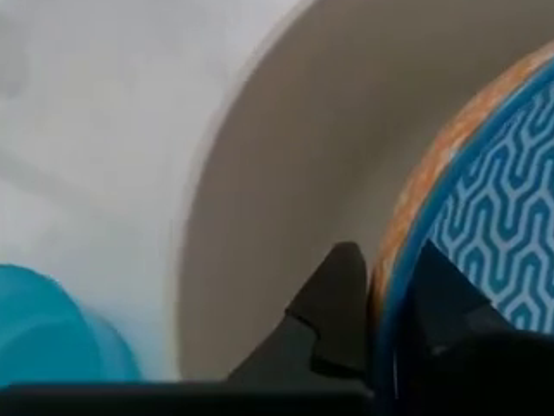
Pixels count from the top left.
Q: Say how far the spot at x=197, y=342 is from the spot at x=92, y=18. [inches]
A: Best guess: 10.0 inches.
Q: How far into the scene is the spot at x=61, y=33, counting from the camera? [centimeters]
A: I'd estimate 32.2 centimeters.
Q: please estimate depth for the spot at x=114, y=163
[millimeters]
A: Maybe 277 millimeters.
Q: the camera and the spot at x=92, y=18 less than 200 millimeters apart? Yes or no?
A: No.
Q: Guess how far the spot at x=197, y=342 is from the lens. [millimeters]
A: Approximately 125 millimeters.
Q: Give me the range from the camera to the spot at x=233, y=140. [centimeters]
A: 13.1 centimeters from the camera.
